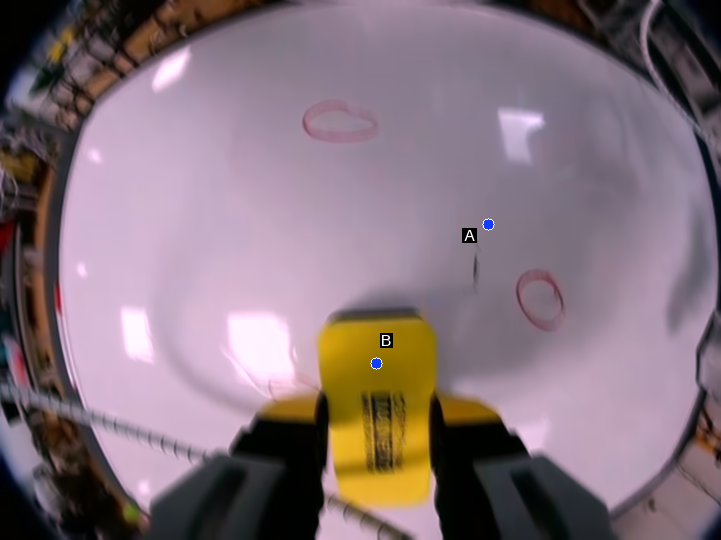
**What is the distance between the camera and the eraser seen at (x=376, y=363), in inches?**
3.8

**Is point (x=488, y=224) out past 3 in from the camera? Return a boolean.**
true

